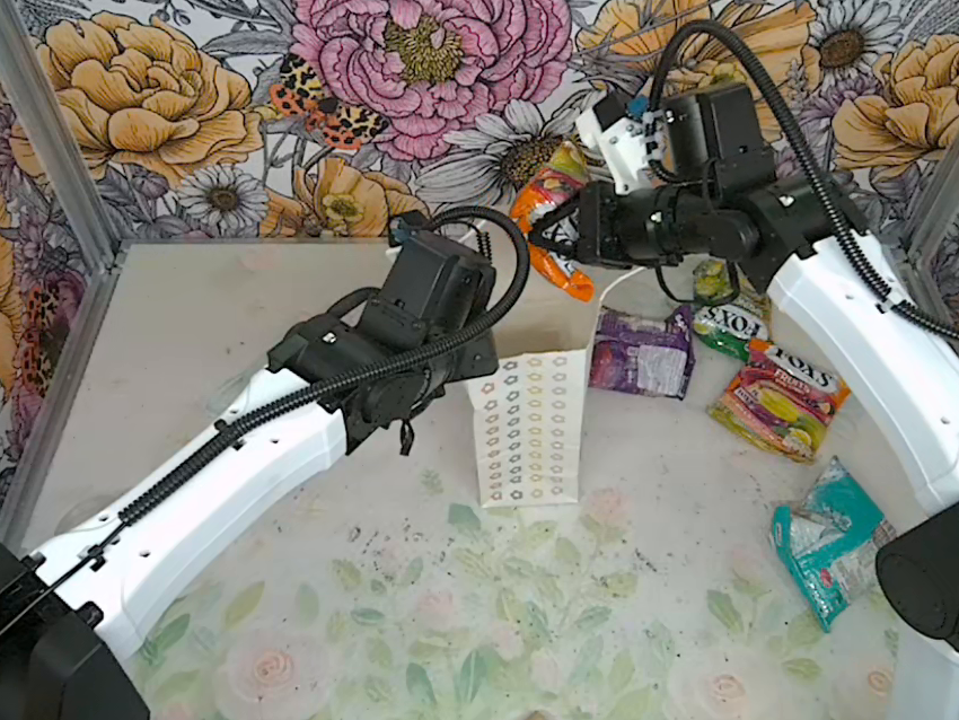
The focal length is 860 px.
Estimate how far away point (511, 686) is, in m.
0.847
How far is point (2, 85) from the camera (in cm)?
101.9
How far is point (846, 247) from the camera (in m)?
0.542
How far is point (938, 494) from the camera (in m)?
0.506
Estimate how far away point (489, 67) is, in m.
1.058
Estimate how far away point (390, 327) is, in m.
0.596
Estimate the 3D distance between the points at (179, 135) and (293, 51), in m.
0.213
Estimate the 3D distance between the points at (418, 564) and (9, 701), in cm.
51.2
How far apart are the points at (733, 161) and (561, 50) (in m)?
0.481
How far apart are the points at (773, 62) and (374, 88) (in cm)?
49.0
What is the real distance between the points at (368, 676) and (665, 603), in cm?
31.7
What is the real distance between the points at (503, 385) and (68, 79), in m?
0.701
